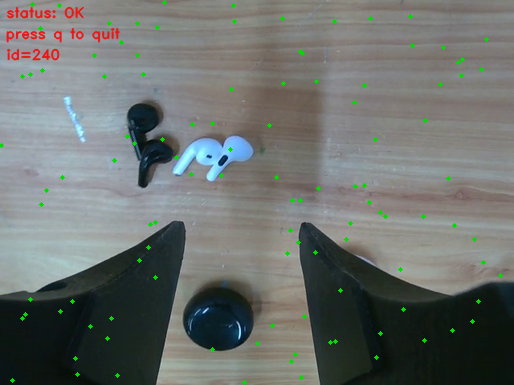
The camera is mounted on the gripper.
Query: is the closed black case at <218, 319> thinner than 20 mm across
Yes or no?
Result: No
